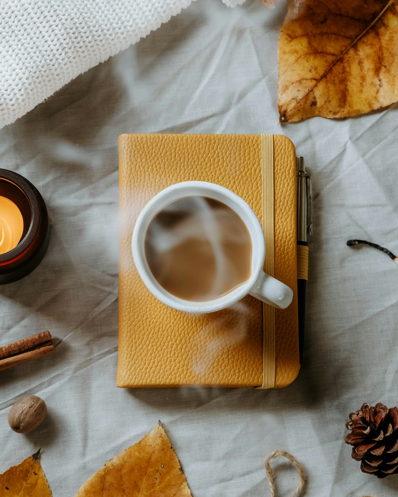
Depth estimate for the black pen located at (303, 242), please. Depth: 0.473 metres.
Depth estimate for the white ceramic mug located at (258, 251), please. Depth: 0.404 metres.
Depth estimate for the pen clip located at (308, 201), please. Depth: 0.486 metres.
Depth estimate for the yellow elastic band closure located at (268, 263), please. Depth: 0.457 metres.
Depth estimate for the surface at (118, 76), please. Depth: 0.497 metres.
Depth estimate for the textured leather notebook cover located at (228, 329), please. Depth: 0.458 metres.
